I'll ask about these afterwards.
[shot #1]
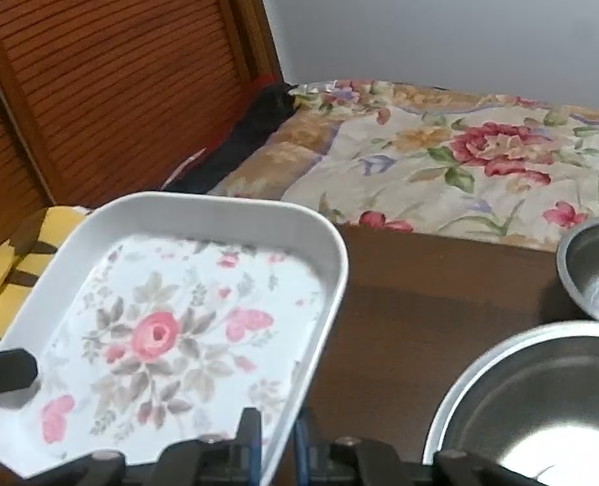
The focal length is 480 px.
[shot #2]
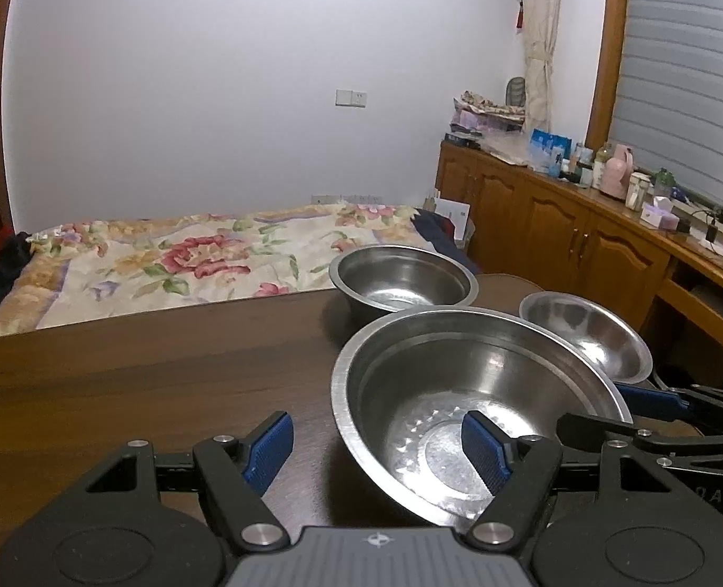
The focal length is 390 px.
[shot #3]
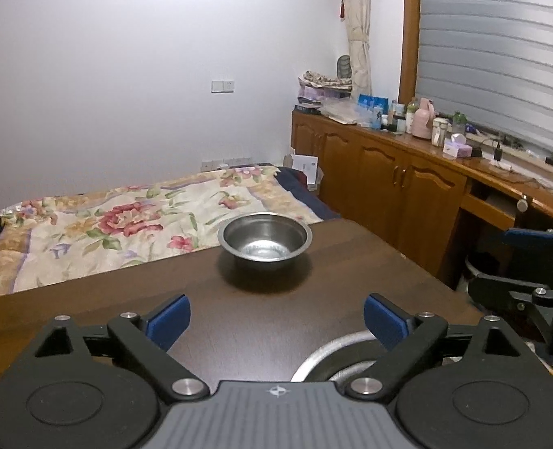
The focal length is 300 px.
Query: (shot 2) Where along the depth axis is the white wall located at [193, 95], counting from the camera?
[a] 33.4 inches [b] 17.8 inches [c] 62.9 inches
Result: [c]
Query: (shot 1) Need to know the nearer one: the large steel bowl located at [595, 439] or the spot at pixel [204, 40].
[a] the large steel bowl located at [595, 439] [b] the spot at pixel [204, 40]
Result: [a]
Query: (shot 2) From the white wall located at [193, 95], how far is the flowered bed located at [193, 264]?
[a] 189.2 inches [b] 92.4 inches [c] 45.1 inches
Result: [c]
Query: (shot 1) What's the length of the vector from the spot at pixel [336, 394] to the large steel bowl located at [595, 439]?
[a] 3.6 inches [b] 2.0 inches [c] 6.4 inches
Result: [c]
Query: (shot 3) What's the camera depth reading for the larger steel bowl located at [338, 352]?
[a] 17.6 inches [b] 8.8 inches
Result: [b]
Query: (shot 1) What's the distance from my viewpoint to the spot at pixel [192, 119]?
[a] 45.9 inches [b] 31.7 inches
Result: [a]
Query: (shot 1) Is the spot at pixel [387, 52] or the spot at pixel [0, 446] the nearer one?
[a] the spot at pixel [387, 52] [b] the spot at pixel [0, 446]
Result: [b]
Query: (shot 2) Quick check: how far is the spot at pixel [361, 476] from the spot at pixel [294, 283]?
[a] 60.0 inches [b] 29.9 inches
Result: [b]
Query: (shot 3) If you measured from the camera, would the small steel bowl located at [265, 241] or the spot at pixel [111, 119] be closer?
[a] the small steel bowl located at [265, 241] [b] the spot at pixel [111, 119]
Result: [a]
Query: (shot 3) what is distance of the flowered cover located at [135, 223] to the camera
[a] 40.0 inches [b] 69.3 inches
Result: [a]
